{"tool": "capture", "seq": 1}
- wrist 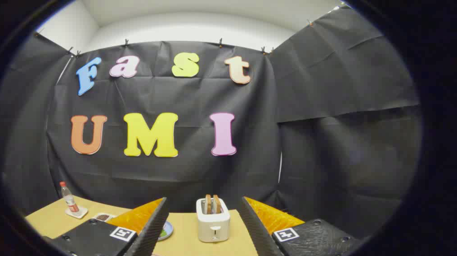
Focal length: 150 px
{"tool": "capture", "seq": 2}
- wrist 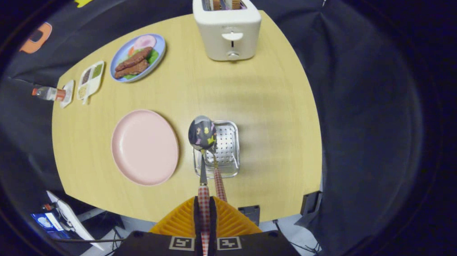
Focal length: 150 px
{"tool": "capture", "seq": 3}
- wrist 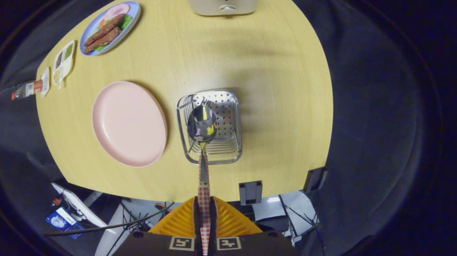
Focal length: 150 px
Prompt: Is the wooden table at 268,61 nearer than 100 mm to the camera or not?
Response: Nope

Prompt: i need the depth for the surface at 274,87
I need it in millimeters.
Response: Depth: 254 mm.

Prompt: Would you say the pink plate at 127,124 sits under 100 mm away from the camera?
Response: Nope

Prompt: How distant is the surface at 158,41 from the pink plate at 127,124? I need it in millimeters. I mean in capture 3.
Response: Around 214 mm, point to point.

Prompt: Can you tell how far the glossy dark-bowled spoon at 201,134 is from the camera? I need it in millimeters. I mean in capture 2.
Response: About 168 mm from the camera.

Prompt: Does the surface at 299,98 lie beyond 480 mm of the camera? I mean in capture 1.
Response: Yep

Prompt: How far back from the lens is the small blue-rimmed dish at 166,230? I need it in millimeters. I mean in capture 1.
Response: 429 mm or so.

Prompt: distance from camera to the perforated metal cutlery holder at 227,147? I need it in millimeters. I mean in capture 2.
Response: The perforated metal cutlery holder at 227,147 sits about 308 mm away.

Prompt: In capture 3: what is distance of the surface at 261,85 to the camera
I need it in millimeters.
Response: 252 mm, roughly.

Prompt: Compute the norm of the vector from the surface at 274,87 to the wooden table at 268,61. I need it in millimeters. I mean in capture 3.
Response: That's roughly 60 mm.

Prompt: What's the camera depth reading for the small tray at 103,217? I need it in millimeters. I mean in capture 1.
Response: About 349 mm from the camera.

